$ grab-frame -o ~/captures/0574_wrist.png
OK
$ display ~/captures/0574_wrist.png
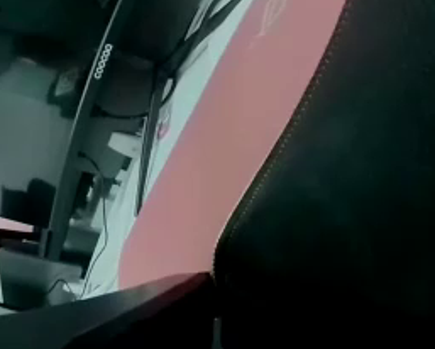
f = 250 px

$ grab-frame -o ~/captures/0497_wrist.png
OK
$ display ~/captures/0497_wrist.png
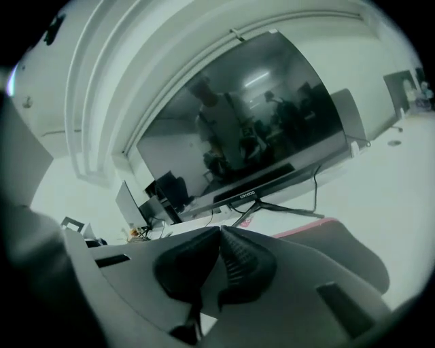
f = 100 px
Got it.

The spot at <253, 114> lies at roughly 21 cm from the camera.
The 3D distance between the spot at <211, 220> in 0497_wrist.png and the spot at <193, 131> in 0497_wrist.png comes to 41 cm.
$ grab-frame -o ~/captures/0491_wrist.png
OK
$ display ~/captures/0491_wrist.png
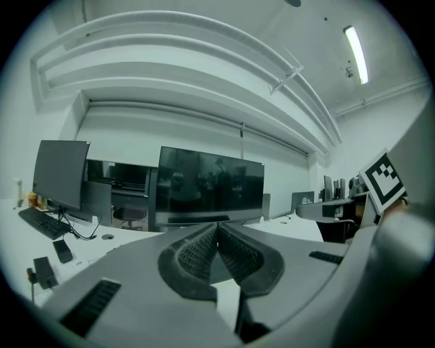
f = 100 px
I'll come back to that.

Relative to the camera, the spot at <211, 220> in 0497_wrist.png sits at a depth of 49 cm.
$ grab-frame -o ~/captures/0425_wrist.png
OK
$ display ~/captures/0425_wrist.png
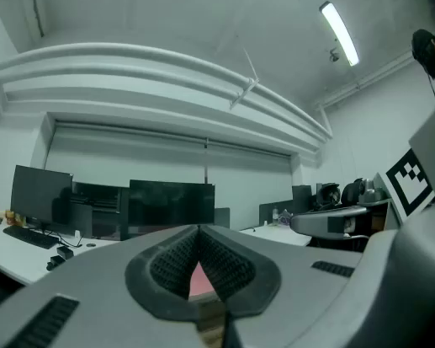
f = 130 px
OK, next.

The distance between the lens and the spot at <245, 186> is 178 cm.
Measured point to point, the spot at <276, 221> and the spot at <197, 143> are 134 cm apart.
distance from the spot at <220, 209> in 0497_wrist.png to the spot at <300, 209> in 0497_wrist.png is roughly 33 cm
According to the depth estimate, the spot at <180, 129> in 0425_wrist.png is 127 cm from the camera.
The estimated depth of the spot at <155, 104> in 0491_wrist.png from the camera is 79 cm.
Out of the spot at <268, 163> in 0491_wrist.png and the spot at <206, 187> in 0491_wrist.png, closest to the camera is the spot at <206, 187> in 0491_wrist.png.
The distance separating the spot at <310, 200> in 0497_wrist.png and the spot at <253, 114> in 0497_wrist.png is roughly 29 cm.
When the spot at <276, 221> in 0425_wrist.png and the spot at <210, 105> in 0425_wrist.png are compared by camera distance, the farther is the spot at <276, 221> in 0425_wrist.png.
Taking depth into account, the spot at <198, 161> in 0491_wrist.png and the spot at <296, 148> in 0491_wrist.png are 206 cm apart.
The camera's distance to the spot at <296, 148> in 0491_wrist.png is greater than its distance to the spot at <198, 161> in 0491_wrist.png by 119 cm.
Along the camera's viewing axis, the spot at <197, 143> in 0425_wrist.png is 150 cm out.
